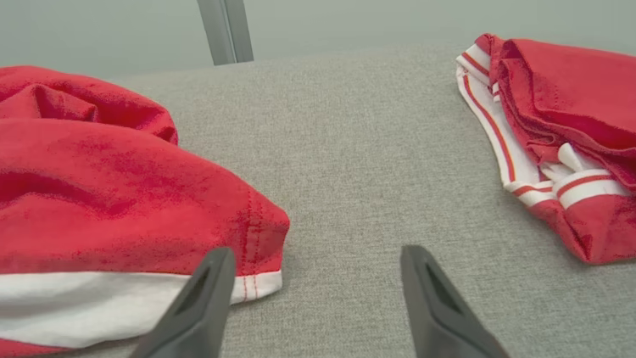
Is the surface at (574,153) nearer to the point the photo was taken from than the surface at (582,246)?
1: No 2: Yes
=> 1
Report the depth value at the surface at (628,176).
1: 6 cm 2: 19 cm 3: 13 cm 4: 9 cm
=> 2
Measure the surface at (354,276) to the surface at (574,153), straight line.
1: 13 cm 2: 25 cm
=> 1
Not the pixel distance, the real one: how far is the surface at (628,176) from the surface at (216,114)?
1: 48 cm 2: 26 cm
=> 2
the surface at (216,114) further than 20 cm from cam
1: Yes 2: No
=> 1
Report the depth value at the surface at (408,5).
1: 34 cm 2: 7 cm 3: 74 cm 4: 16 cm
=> 3
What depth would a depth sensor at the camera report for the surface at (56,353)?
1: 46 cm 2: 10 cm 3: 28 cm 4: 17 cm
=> 4
